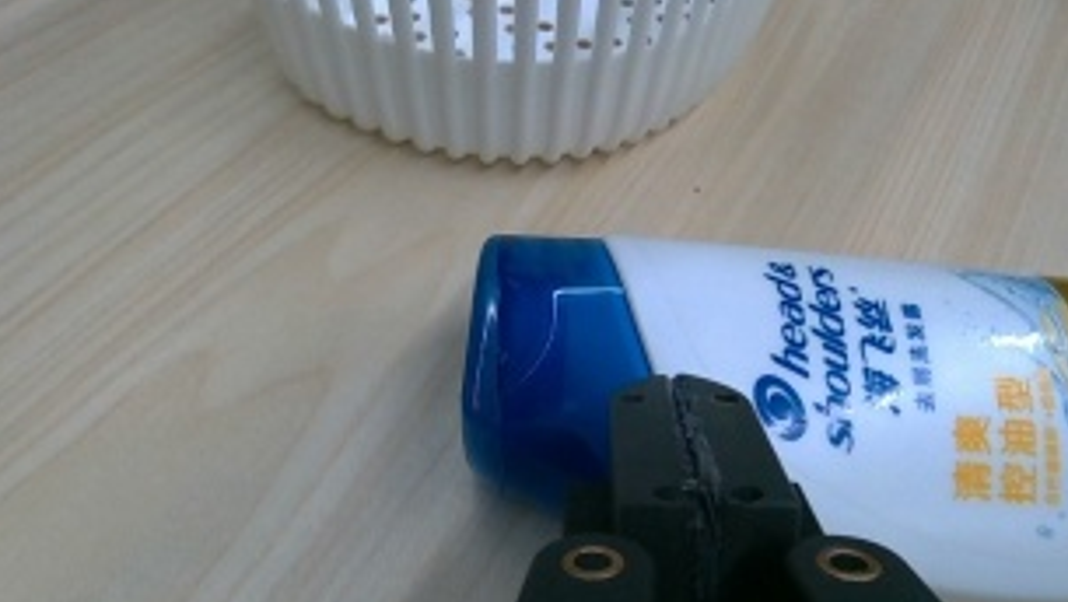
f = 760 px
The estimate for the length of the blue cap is 4 cm.
